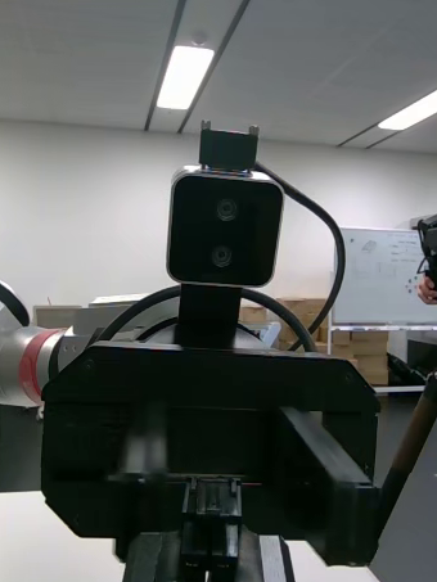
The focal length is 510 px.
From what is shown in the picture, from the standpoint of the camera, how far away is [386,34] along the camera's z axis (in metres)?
3.745

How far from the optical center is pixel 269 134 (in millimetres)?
5776

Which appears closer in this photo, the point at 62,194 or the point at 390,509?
the point at 390,509

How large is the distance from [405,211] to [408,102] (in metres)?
1.643

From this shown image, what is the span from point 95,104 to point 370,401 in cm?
528.4

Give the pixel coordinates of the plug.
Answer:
[210,535]

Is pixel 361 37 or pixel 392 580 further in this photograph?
pixel 361 37

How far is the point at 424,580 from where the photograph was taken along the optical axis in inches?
82.63

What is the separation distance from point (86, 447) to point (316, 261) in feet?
18.658

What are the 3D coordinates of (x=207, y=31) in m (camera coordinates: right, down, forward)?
(-0.080, -1.903, 3.735)

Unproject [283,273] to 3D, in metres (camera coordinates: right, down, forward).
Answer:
(0.718, -0.196, 5.626)

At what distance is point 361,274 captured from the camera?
195.83 inches

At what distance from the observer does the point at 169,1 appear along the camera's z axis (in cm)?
338.9

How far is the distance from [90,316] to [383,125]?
5734mm

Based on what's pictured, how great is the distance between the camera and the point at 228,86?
461.1 cm

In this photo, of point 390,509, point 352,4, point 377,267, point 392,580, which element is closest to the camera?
point 390,509

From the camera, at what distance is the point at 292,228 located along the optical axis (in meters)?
5.704

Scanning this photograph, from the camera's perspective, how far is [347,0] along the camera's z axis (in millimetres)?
3356
